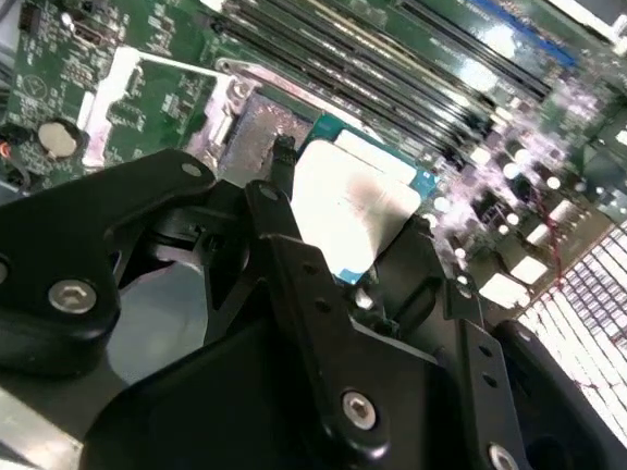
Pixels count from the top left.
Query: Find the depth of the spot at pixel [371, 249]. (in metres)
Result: 0.15 metres.
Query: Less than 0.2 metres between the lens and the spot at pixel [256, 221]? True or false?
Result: True.
